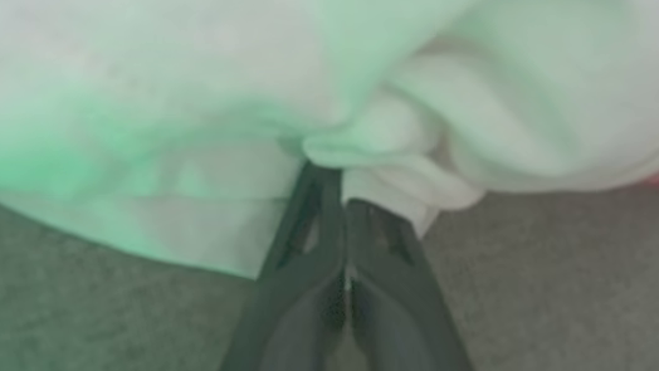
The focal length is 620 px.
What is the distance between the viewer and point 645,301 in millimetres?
133

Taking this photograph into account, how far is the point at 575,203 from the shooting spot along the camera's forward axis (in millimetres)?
124

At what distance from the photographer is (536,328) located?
12.0cm

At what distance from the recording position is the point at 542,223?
0.121 meters

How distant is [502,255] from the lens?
0.116 meters

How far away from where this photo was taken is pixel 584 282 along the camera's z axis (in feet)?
0.410
